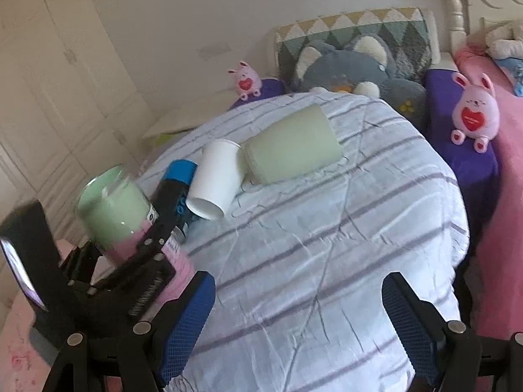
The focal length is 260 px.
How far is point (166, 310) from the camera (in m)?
0.082
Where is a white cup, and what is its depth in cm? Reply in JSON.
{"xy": [221, 168], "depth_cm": 30.8}
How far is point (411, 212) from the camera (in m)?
0.239
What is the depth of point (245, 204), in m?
0.323
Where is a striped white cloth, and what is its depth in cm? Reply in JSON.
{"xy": [298, 354], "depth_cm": 18.1}
